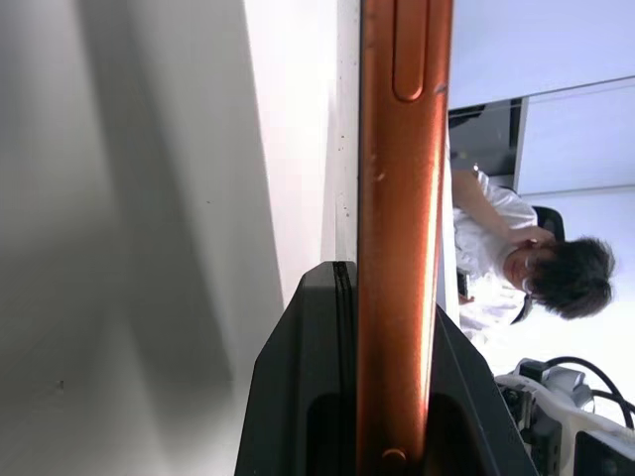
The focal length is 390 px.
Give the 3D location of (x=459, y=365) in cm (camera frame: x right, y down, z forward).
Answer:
(2.5, 2.2, 6.7)

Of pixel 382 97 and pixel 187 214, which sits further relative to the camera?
pixel 187 214

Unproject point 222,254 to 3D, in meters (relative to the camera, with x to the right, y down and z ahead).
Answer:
(-0.036, 0.006, 0.150)

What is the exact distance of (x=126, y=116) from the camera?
11.3cm

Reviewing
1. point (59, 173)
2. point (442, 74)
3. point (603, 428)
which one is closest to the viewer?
point (442, 74)

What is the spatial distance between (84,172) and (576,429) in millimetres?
261

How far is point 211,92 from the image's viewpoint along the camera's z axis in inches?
5.92

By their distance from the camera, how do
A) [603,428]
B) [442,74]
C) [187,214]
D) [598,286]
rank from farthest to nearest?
1. [598,286]
2. [603,428]
3. [187,214]
4. [442,74]

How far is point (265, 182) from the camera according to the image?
0.18m

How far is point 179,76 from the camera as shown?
0.13 meters

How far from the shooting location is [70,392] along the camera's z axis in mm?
92

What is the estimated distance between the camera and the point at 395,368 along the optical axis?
0.06 metres

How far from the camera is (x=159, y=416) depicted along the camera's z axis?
113 millimetres

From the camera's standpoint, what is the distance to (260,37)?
182 millimetres

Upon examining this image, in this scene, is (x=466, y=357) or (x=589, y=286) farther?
(x=589, y=286)

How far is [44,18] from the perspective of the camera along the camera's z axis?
9.1 cm

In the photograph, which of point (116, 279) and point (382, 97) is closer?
point (382, 97)

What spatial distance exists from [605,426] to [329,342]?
0.726 feet

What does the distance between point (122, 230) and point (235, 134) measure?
0.07m

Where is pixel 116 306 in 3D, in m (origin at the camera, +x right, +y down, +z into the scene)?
(-0.054, 0.018, 0.104)

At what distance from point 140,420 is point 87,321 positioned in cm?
3.3

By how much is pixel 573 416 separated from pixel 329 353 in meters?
0.22

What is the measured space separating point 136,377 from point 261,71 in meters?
0.14
